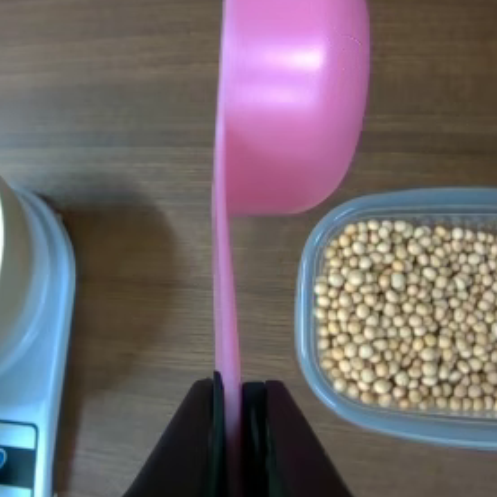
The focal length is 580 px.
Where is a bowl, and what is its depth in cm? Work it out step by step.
Pixel: (485, 210)
Edge pixels: (475, 189), (475, 447)
Size in pixels = 447 - 189 = 258 px
True size ≈ 12.1 cm
Distance from the camera = focal length · true size / size in pixels = 580 · 12.1 / 258 = 27.2 cm
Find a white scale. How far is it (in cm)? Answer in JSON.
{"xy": [6, 408], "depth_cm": 36.8}
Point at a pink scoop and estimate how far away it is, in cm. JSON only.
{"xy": [296, 43], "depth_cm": 11.5}
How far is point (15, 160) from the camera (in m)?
0.447
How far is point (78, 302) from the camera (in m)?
0.401
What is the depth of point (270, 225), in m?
0.386
